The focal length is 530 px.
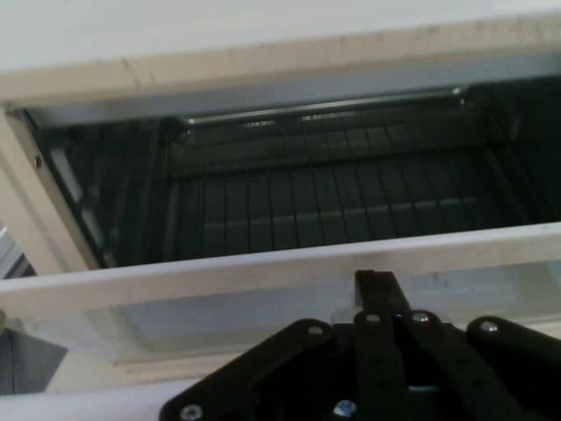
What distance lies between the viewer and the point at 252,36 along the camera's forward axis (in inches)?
9.37

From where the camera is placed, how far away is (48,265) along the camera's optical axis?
0.316 metres

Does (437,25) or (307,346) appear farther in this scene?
(437,25)

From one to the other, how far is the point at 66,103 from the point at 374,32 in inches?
5.68

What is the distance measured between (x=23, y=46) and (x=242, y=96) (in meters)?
0.104

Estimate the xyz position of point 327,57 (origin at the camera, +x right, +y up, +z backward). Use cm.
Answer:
(2.1, 6.8, -23.9)

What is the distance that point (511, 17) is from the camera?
232 millimetres

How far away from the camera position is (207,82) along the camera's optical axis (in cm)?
24.4

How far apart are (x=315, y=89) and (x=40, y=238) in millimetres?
175

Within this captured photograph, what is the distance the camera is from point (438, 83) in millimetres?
252

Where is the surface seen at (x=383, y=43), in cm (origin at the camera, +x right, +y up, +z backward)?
(4.5, 7.4, -23.6)

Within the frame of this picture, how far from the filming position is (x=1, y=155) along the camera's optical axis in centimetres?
25.0

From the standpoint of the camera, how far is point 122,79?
0.241 meters

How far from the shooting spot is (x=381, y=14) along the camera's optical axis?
24.2 cm

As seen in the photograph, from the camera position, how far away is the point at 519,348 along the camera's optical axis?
0.415ft

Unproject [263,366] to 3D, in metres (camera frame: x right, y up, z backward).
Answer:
(-0.004, -0.035, -0.119)

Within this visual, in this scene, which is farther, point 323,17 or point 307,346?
point 323,17

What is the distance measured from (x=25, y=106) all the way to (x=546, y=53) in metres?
0.240

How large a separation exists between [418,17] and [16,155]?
197 mm

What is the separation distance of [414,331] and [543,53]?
6.92 inches
